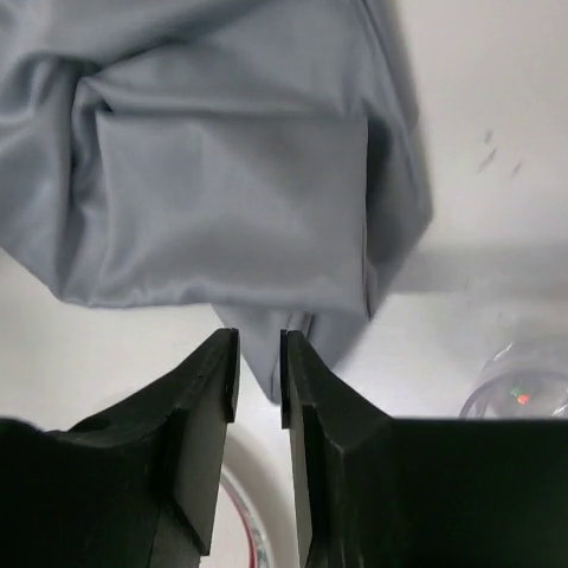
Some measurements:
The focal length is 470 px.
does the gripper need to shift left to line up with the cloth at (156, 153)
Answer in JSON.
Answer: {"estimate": true}
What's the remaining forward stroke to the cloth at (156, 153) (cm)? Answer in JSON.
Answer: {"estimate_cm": 17.1}
